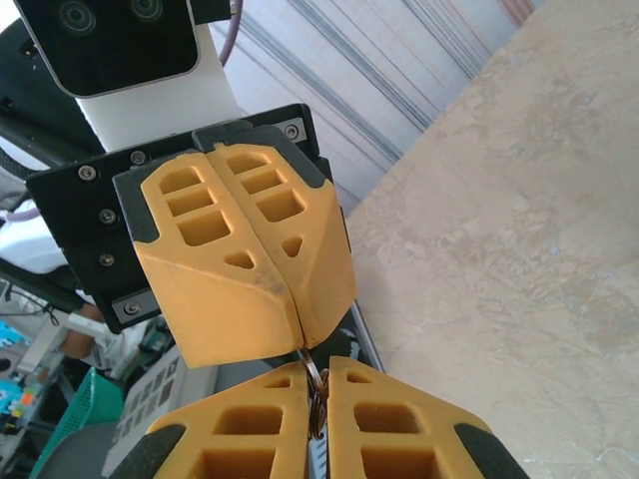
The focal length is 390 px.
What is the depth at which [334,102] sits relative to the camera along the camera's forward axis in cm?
64.5

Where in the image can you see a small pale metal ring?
(316, 397)

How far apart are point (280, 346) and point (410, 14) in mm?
648

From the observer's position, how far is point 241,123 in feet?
0.416

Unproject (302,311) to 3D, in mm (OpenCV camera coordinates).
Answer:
(-4, 14, 76)

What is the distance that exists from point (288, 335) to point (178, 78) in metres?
0.098

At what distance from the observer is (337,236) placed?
0.095 meters

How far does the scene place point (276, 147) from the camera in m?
0.113

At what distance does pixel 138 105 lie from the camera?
12.6 centimetres

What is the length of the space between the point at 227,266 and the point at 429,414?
0.151ft

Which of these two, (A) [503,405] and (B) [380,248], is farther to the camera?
(B) [380,248]

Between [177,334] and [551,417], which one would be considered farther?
[551,417]

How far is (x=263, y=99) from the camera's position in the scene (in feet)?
2.049

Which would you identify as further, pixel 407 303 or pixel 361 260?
pixel 361 260

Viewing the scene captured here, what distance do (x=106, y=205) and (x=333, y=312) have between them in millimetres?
87

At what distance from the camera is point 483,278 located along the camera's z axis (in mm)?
395

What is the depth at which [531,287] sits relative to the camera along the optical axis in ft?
1.146

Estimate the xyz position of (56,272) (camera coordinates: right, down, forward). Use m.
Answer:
(-0.282, 0.037, 0.412)
